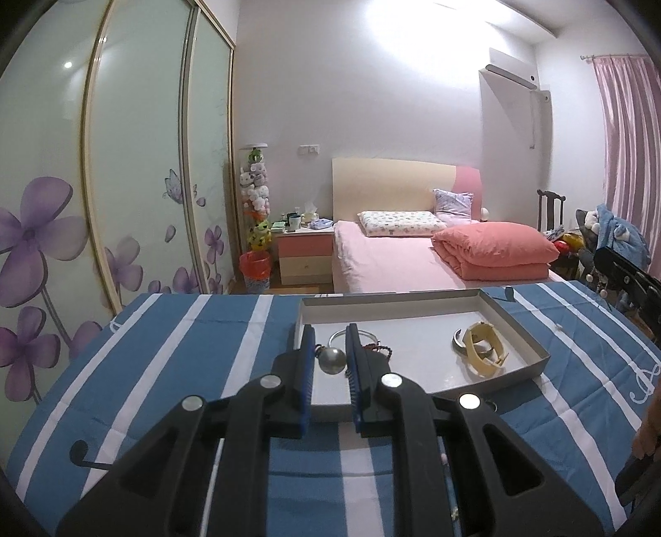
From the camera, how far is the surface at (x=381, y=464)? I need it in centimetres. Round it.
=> About 18 centimetres.
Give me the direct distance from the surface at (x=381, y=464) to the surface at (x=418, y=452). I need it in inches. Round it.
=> About 7 inches.
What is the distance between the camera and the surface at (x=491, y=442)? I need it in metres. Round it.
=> About 0.05 metres.
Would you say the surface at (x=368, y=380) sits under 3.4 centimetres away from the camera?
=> No.
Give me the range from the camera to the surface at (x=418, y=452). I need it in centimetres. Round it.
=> About 5 centimetres.
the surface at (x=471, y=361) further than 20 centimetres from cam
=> Yes.
